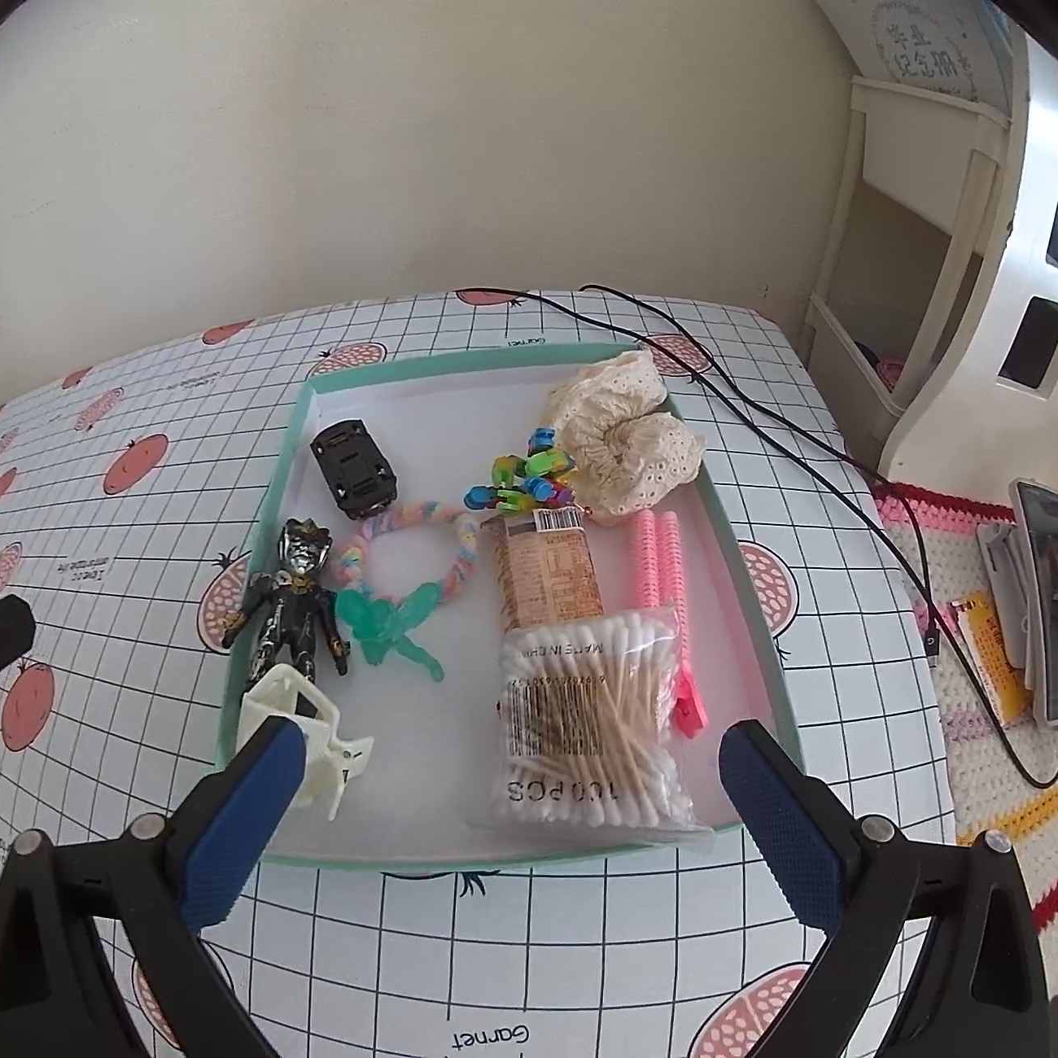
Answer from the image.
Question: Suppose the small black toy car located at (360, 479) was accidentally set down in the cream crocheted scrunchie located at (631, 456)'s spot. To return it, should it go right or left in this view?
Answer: left

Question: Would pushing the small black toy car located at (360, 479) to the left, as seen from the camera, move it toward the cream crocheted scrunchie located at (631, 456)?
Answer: no

